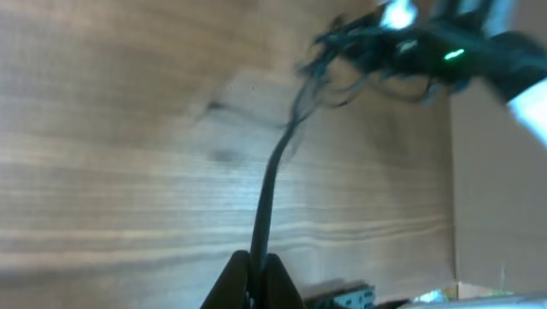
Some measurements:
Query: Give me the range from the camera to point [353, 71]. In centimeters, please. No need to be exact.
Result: 71
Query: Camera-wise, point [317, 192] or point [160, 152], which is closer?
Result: point [160, 152]
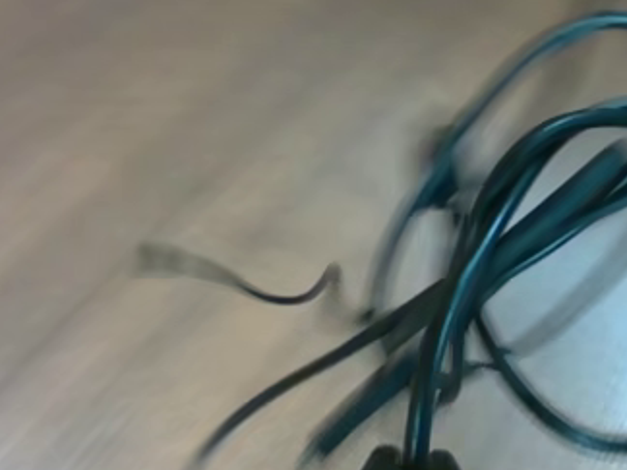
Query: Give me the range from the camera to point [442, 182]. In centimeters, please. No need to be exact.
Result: 42
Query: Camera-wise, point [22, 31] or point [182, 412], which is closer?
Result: point [182, 412]
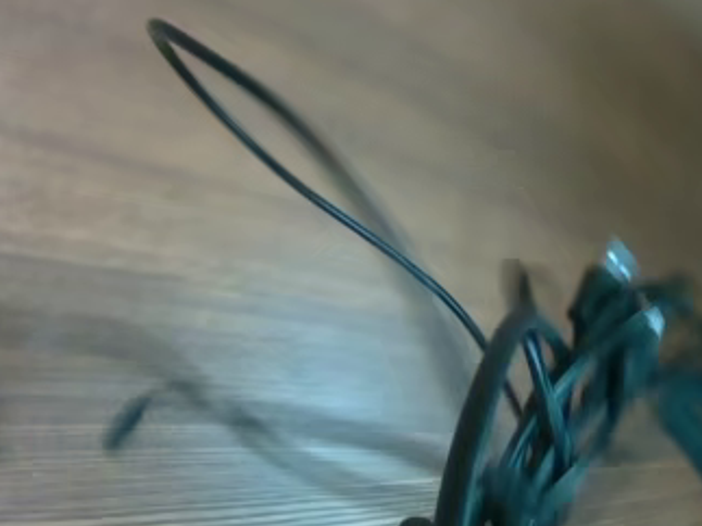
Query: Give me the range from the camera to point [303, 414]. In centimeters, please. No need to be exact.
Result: 44
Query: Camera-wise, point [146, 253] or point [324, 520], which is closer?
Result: point [146, 253]
